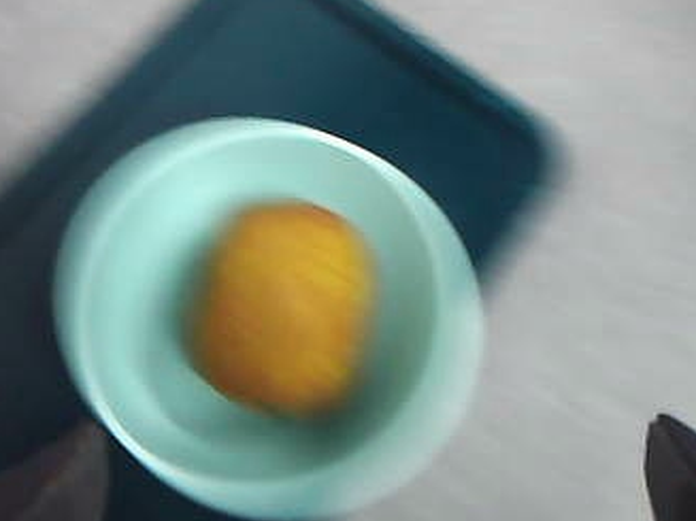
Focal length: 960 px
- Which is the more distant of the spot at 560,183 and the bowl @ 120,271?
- the spot at 560,183
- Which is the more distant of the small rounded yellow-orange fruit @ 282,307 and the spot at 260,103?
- the spot at 260,103
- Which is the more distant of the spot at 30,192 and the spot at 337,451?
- the spot at 30,192
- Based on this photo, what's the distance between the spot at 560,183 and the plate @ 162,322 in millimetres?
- approximately 168 mm
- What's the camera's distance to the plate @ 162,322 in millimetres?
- approximately 335 mm
